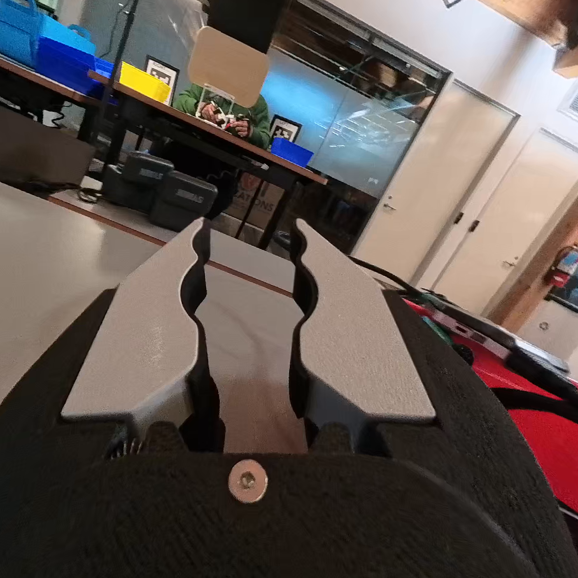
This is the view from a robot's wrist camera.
Looking at this photo, what's the depth of the point at column 548, row 169? about 4.19 m
How far do you reckon the point at column 327, row 63 is from the point at column 102, row 144? about 2.62 m
What's the camera's distance to the point at column 327, row 63? about 3.36 m
Say how much deeper the point at column 397, row 237 sits than the point at column 45, row 377. about 4.25 m
If you stretched a string from the point at column 45, row 377 straight to the point at column 397, row 237, how long would it be? about 4.53 m
